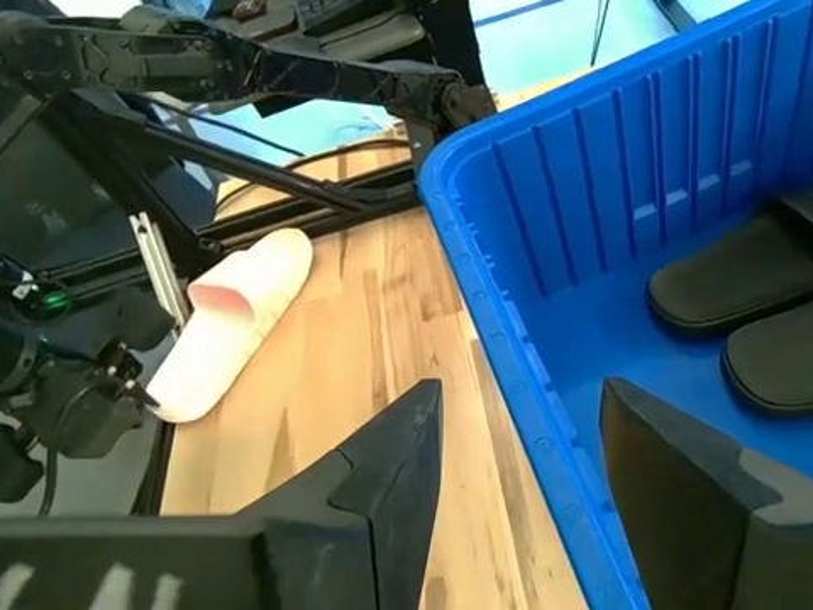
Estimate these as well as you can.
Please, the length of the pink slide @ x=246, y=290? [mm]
about 245mm
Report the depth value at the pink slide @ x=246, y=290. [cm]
about 57.4cm
